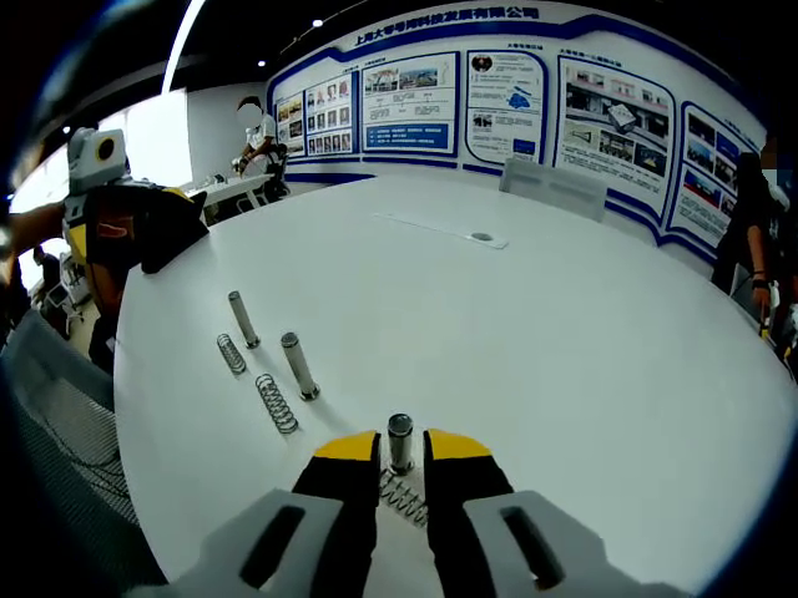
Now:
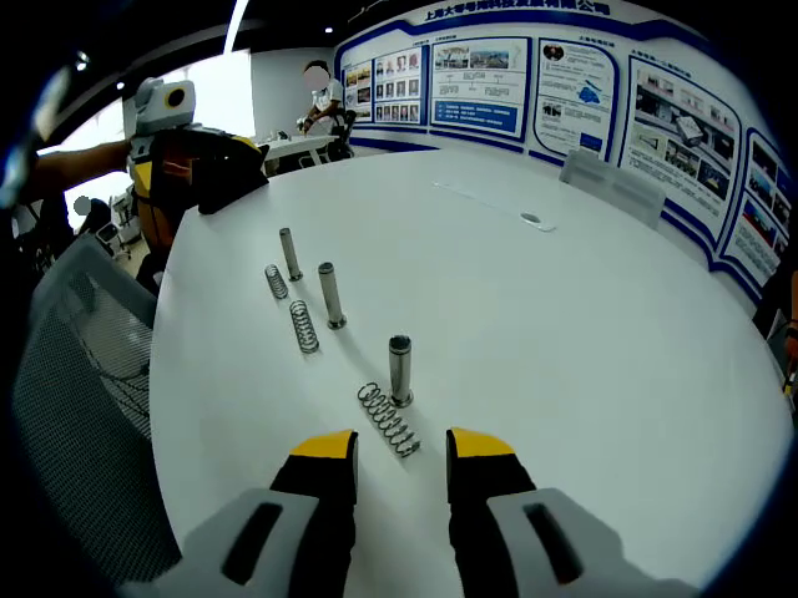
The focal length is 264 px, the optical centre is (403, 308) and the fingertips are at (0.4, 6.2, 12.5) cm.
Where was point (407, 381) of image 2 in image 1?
[407, 453]
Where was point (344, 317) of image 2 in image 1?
[316, 385]
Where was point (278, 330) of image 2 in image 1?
[247, 409]
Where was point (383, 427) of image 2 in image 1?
[386, 494]
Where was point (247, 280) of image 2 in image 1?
[202, 350]
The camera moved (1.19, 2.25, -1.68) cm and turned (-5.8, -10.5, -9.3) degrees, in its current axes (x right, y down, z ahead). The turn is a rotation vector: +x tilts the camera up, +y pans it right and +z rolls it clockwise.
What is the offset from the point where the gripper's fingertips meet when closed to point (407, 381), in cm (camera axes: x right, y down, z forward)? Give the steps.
Match in image 1: (407, 453)
Lens distortion: too large to triangulate
Depth by eye ≈ 14.8 cm
Right of the camera = (x − centre x) × depth / focal length = (407 − 403) × 14.8 / 264 = 0.2 cm
Down from the camera = (y − centre y) × depth / focal length = (381 − 308) × 14.8 / 264 = 4.1 cm
Offset = (right, down, depth) − fingertips = (0.2, 4.1, 14.8) − (0.4, 6.2, 12.5) = (-0.2, -2.1, 2.3) cm
Would closing now pinch that exact spot? no
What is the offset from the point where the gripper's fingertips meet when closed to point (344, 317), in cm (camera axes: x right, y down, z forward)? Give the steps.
Match in image 1: (316, 385)
Lens distortion: too large to triangulate
Depth by eye ≈ 22.2 cm
Right of the camera = (x − centre x) × depth / focal length = (344 − 403) × 22.2 / 264 = -5.0 cm
Down from the camera = (y − centre y) × depth / focal length = (317 − 308) × 22.2 / 264 = 0.8 cm
Offset = (right, down, depth) − fingertips = (-5.0, 0.8, 22.2) − (0.4, 6.2, 12.5) = (-5.4, -5.4, 9.7) cm
Would closing now pinch that exact spot? no
